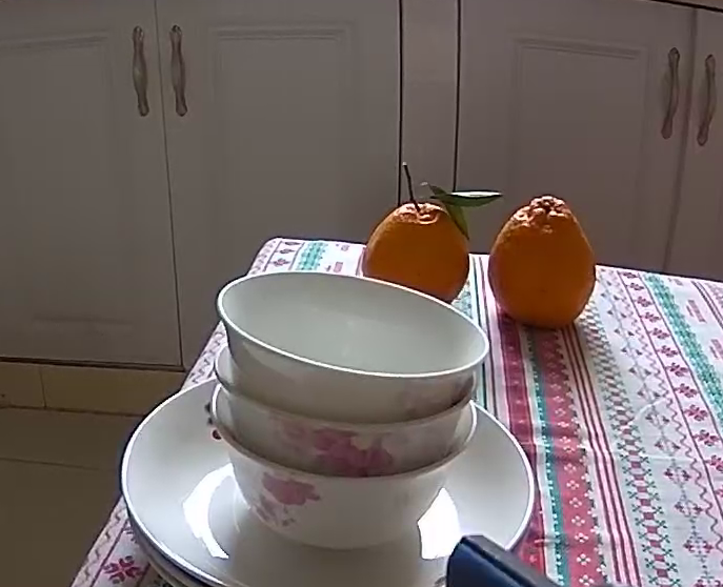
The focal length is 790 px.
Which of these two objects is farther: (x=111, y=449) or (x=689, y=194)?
(x=111, y=449)

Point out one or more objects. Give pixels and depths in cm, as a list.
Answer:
- plates (192,491): 34.2 cm

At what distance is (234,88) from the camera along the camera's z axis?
1170mm

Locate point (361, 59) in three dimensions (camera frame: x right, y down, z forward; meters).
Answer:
(0.009, -0.351, 1.150)

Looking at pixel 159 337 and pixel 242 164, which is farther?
pixel 159 337

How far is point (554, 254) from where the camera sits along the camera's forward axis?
54.7cm

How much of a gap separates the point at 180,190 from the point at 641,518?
100.0 centimetres

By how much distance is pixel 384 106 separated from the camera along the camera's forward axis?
117.9cm

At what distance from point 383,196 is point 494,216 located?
0.180 meters

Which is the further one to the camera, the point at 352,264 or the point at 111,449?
the point at 111,449

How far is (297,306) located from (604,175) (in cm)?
98.0

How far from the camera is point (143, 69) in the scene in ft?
3.793

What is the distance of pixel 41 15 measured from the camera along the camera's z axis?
3.653ft

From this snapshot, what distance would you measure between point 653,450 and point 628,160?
2.813 feet

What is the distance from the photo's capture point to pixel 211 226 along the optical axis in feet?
4.144

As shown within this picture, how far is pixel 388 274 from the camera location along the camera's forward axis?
0.560 m

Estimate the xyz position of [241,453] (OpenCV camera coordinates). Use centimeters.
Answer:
(-4.4, 6.0, 28.8)

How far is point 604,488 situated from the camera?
0.404 meters
